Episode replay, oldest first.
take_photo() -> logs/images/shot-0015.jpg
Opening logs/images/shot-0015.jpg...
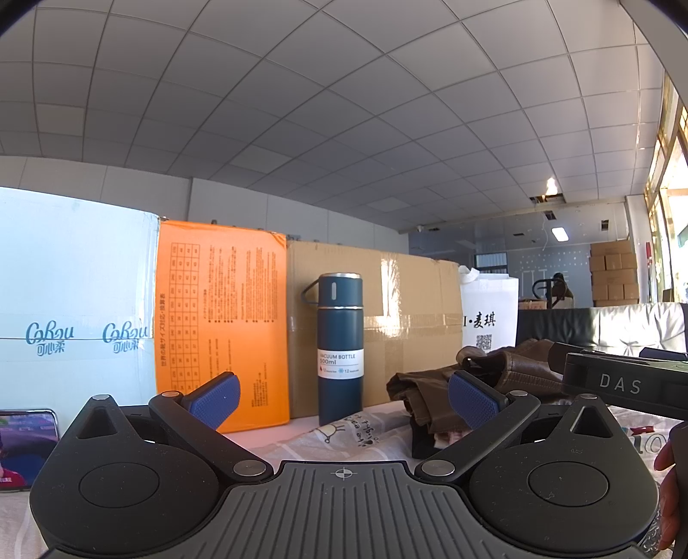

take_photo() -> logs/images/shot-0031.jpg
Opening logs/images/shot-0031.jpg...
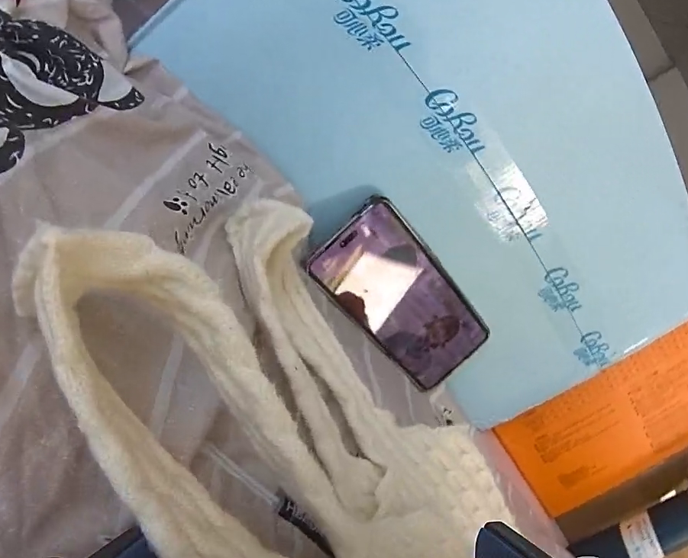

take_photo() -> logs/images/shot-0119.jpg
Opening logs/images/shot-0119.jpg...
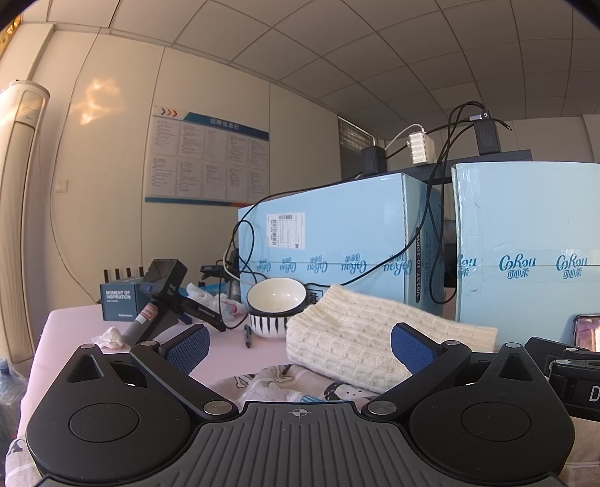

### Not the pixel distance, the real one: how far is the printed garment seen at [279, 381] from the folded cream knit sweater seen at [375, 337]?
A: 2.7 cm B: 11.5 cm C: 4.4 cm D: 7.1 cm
B

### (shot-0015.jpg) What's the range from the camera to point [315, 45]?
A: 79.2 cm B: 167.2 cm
B

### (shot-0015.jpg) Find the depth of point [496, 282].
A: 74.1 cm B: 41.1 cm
A

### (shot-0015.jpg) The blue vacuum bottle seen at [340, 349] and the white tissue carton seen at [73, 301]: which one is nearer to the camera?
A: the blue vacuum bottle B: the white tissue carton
B

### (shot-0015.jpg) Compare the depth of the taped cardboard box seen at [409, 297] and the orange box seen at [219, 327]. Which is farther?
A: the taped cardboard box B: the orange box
A

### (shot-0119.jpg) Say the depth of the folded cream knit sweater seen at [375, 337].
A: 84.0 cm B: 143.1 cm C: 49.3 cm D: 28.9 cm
D

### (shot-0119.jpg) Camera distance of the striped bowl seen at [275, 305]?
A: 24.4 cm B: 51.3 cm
B

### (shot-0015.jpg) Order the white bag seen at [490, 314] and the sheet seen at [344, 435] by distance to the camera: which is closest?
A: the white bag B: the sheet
B

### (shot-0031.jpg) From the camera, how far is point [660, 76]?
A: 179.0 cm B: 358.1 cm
B

